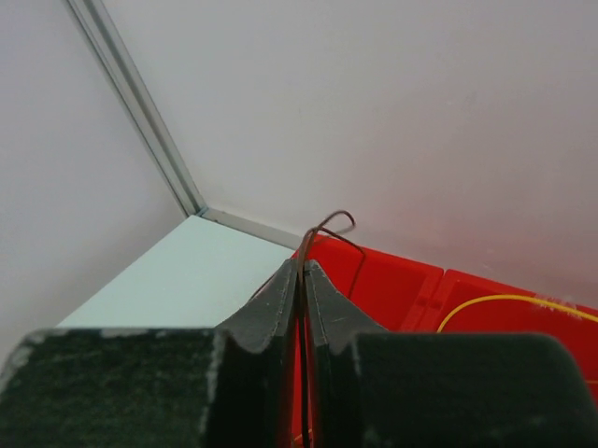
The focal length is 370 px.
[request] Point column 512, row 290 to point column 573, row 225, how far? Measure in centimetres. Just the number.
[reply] 6.9
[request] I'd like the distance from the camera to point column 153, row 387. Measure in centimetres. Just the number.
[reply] 3.1
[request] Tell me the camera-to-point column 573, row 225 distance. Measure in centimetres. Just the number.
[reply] 25.3
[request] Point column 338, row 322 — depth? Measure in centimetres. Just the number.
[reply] 8.4
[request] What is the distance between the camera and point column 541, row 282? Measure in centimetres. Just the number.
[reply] 29.9
